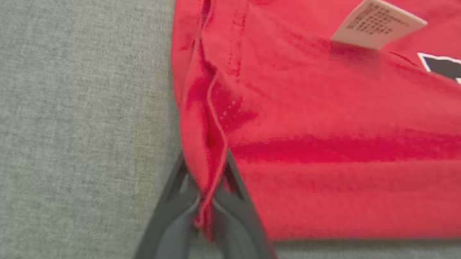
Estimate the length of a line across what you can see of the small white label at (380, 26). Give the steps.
True size ~ 2.3 cm
Edges: (371, 48), (391, 4)
Size in the image = sqrt((391 - 371)**2 + (48 - 4)**2) = 48 px
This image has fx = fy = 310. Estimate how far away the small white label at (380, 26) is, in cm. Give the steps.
Distance from the camera = focal length * true size / size in the image = 310 * 2.3 / 48 = 14.9 cm
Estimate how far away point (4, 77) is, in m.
0.120
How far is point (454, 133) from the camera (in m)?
0.140
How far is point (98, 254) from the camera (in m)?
0.098
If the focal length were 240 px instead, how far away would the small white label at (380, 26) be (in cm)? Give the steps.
Distance from the camera = focal length * true size / size in the image = 240 * 2.3 / 48 = 11.5 cm
